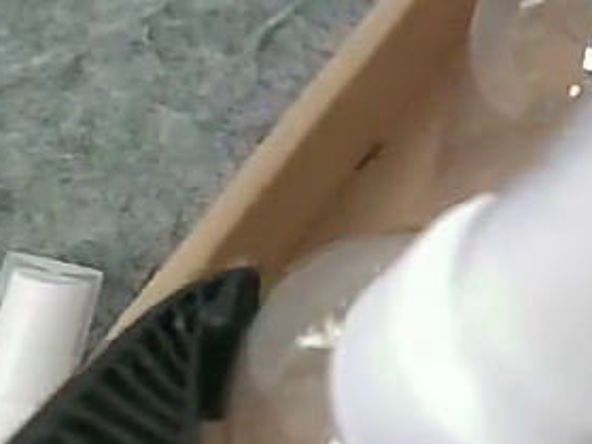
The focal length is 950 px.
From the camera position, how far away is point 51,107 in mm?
227

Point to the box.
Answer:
(357, 105)

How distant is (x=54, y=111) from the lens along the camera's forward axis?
8.91 inches

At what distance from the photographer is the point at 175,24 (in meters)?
0.23

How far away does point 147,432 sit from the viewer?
0.342 feet

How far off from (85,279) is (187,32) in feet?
0.21

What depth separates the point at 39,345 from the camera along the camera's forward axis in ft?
0.66

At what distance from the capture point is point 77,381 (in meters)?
0.11

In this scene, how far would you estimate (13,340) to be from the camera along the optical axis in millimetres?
200

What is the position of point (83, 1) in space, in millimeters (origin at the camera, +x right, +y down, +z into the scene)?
(-51, -54, 236)

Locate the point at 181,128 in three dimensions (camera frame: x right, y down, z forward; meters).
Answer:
(-0.026, -0.022, 0.224)

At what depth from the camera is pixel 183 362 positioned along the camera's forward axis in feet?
0.38
